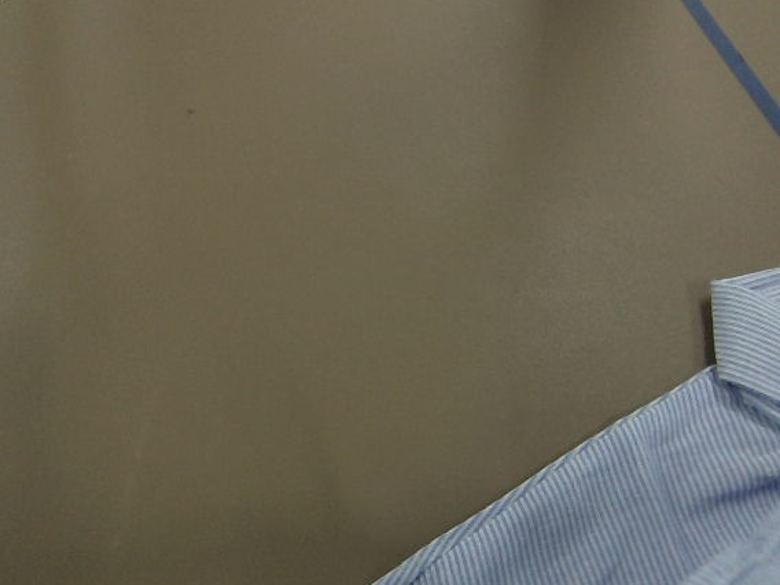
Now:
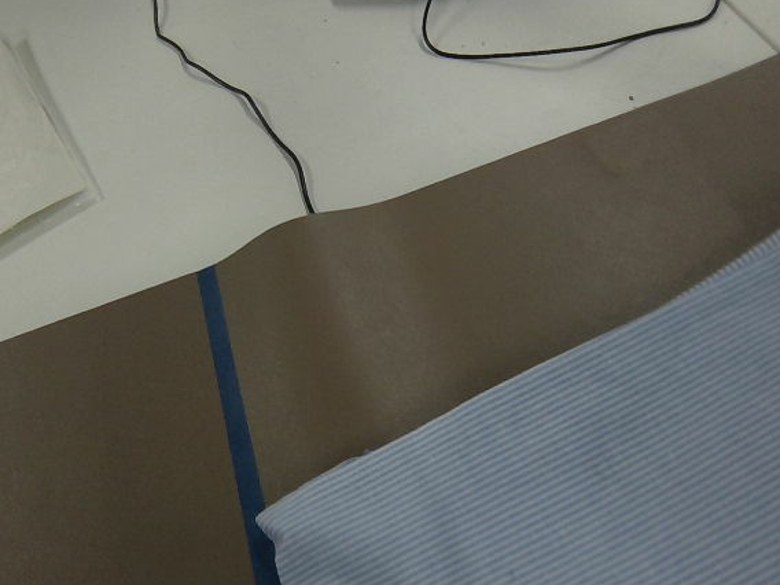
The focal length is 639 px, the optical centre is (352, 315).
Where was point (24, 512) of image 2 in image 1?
out of view
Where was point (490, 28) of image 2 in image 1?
out of view
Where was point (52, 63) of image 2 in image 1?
out of view
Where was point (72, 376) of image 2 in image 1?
out of view
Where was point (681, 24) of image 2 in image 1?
out of view
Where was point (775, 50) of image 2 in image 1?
out of view
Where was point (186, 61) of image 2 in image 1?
out of view
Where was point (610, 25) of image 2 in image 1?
out of view
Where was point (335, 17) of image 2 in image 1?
out of view
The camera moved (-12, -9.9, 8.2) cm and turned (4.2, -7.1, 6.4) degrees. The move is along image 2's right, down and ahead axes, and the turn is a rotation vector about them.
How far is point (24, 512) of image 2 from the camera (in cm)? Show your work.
In image 1: out of view, so can't triangulate
Depth by eye ≈ 27.9 cm
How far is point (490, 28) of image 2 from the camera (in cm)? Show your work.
In image 1: out of view, so can't triangulate
Depth by eye ≈ 52.6 cm
